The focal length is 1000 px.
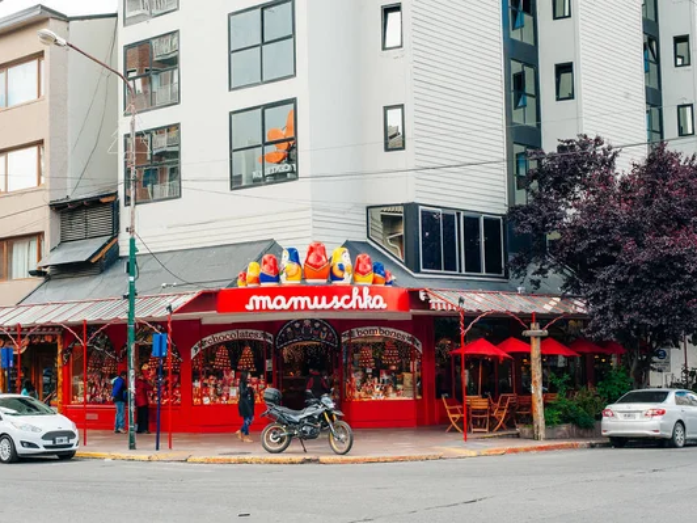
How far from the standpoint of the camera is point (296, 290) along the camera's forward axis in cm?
2507

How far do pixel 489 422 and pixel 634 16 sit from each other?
58.4 feet

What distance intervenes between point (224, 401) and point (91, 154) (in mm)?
10921

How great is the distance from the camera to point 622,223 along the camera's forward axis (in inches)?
1077

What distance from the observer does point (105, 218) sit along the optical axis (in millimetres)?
32136

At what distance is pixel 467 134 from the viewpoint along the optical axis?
3034 centimetres

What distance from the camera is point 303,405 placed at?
28.7 meters

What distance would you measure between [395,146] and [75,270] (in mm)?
11309

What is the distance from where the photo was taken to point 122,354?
1201 inches

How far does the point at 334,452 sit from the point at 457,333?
9.21m

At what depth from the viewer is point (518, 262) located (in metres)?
30.3

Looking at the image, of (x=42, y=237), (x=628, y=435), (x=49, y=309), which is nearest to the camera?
(x=628, y=435)

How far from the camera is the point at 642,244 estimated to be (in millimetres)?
27396

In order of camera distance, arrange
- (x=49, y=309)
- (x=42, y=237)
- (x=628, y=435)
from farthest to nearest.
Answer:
1. (x=42, y=237)
2. (x=49, y=309)
3. (x=628, y=435)

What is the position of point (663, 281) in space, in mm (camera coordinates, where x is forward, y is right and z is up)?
(26804, 8469, -528)

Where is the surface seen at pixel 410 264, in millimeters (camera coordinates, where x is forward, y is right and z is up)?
(28474, 1778, -75)

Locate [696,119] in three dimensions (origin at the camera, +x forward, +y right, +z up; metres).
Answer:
(39.07, 13.63, 5.54)

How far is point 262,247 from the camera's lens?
28150mm

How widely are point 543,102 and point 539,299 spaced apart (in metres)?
8.65

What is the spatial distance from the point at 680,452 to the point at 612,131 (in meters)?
15.6

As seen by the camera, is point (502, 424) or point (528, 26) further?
point (528, 26)

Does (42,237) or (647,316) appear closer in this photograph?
(647,316)

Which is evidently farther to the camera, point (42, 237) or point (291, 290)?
point (42, 237)
